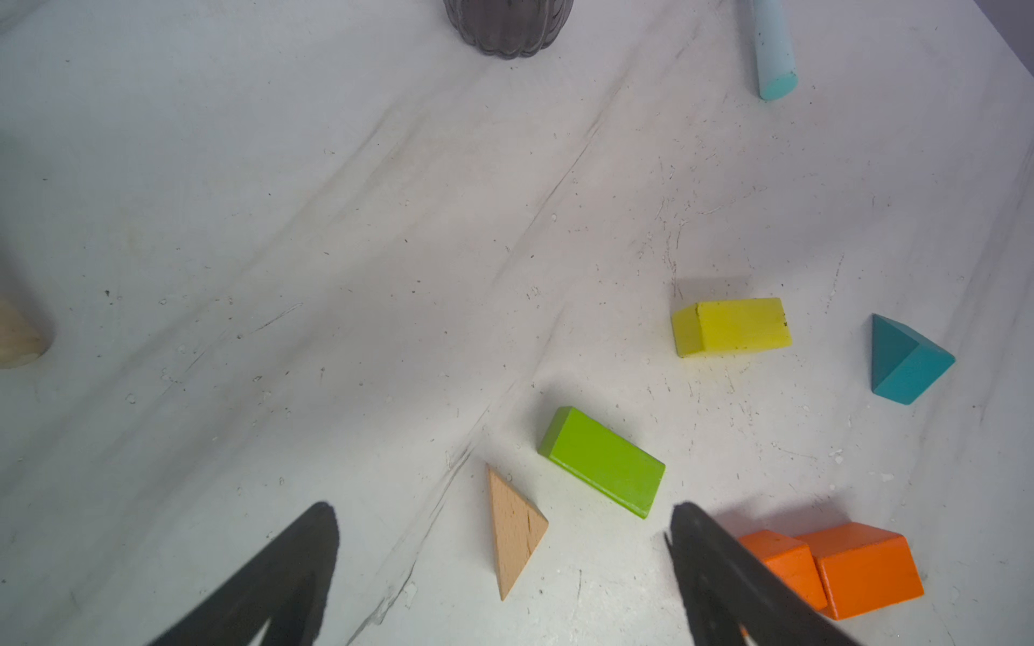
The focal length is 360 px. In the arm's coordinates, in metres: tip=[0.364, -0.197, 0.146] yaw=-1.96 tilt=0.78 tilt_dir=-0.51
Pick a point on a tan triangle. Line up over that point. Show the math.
Tan triangle: pixel (518, 523)
Spot straight below the gripper: (487, 482)
Gap right in the picture ≈ 0.016 m
Gap up in the picture ≈ -0.018 m
Picture right, in the arm's axes = (cos(yaw), sin(yaw)) = (cos(-1.96), sin(-1.96)) = (-0.379, -0.925)
Picture up, in the arm's axes = (-sin(yaw), cos(yaw)) = (0.925, -0.379)
Move = gap right × picture right + gap up × picture up = 0.016 × (-0.379, -0.925) + (-0.018) × (0.925, -0.379) = (-0.023, -0.008) m
New position = tip + move = (0.364, -0.197) + (-0.023, -0.008) = (0.341, -0.205) m
Length of the move = √((-0.023)² + (-0.008)²) = 0.024 m
Already lined up (within 0.02 m)? 0.024 ≥ 0.02, so no
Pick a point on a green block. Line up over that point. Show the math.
Green block: pixel (579, 445)
Spot straight below the gripper: (487, 482)
Gap right in the picture ≈ 0.049 m
Gap up in the picture ≈ 0.017 m
Picture right, in the arm's axes = (cos(yaw), sin(yaw)) = (cos(-1.96), sin(-1.96)) = (-0.379, -0.925)
Picture up, in the arm's axes = (-sin(yaw), cos(yaw)) = (0.925, -0.379)
Move = gap right × picture right + gap up × picture up = 0.049 × (-0.379, -0.925) + 0.017 × (0.925, -0.379) = (-0.003, -0.052) m
New position = tip + move = (0.364, -0.197) + (-0.003, -0.052) = (0.361, -0.249) m
Length of the move = √((-0.003)² + (-0.052)²) = 0.052 m
Already lined up (within 0.02 m)? 0.052 ≥ 0.02, so no
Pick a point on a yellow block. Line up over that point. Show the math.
Yellow block: pixel (723, 326)
Spot straight below the gripper: (487, 482)
Gap right in the picture ≈ 0.145 m
Gap up in the picture ≈ 0.081 m
Picture right, in the arm's axes = (cos(yaw), sin(yaw)) = (cos(-1.96), sin(-1.96)) = (-0.379, -0.925)
Picture up, in the arm's axes = (-sin(yaw), cos(yaw)) = (0.925, -0.379)
Move = gap right × picture right + gap up × picture up = 0.145 × (-0.379, -0.925) + 0.081 × (0.925, -0.379) = (0.020, -0.165) m
New position = tip + move = (0.364, -0.197) + (0.020, -0.165) = (0.384, -0.362) m
Length of the move = √(0.020² + (-0.165)²) = 0.166 m
Already lined up (within 0.02 m)? 0.166 ≥ 0.02, so no
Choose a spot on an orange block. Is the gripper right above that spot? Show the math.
Orange block: pixel (863, 557)
Spot straight below the gripper: (487, 482)
Gap right in the picture ≈ 0.211 m
Gap up in the picture ≈ -0.041 m
Picture right, in the arm's axes = (cos(yaw), sin(yaw)) = (cos(-1.96), sin(-1.96)) = (-0.379, -0.925)
Picture up, in the arm's axes = (-sin(yaw), cos(yaw)) = (0.925, -0.379)
Move = gap right × picture right + gap up × picture up = 0.211 × (-0.379, -0.925) + (-0.041) × (0.925, -0.379) = (-0.118, -0.180) m
New position = tip + move = (0.364, -0.197) + (-0.118, -0.180) = (0.246, -0.377) m
Length of the move = √((-0.118)² + (-0.180)²) = 0.215 m
Lined up (within 0.02 m)? 0.215 ≥ 0.02, so no
